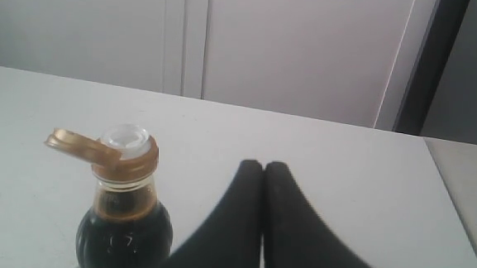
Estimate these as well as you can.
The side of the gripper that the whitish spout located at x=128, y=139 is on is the left.
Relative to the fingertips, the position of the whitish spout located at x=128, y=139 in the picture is higher.
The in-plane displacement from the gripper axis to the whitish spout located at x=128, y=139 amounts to 8.4cm to the left and 5.3cm down.
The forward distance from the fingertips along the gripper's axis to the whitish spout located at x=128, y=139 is 13.2cm.
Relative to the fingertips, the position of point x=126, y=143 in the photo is higher.
